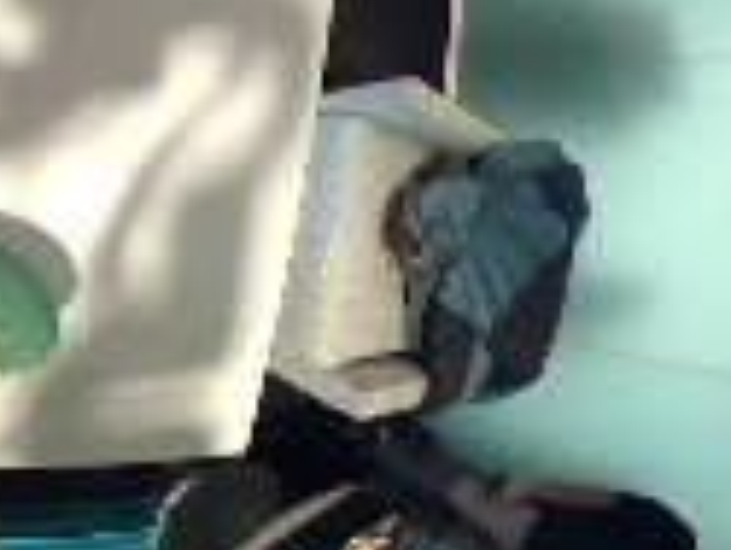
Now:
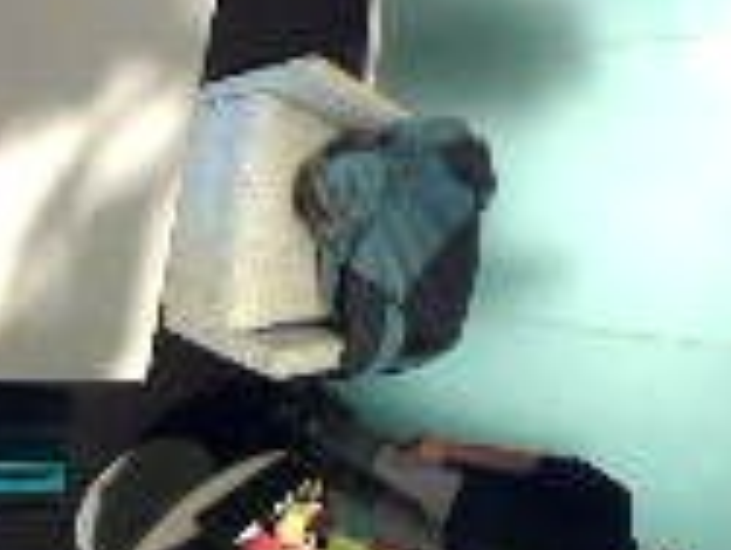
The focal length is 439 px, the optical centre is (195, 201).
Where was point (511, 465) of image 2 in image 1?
[581, 500]
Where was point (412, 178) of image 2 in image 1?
[504, 206]
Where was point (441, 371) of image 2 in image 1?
[520, 406]
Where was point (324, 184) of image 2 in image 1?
[415, 212]
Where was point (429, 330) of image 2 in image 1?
[513, 365]
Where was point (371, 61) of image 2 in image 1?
[451, 75]
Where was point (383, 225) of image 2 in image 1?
[472, 255]
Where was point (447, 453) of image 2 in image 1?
[523, 488]
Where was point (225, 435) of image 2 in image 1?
[290, 458]
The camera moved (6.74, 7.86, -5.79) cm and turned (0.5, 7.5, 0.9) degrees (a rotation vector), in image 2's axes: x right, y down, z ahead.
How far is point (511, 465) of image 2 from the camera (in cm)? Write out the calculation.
Match in image 1: (581, 500)
Lens distortion: too large to triangulate
Depth by eye: about 98.0 cm
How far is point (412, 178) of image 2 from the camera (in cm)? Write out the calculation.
Match in image 1: (504, 206)
Lens distortion: too large to triangulate
Depth by eye: about 126.8 cm
